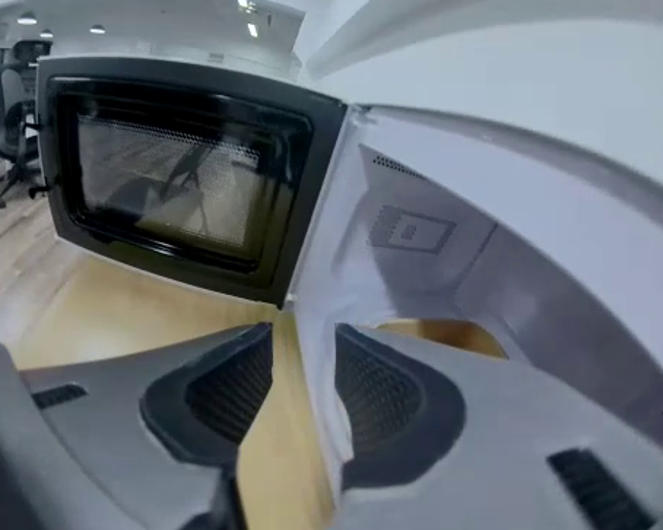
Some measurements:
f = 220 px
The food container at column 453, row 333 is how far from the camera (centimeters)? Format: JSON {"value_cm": 22.1}
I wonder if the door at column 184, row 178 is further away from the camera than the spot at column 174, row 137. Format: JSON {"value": true}
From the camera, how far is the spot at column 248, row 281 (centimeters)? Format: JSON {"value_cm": 24.4}
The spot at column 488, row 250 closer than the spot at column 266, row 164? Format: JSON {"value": false}
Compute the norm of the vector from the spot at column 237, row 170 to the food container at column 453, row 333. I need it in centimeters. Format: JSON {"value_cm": 26.8}
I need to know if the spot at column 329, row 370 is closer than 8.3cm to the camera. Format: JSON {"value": false}
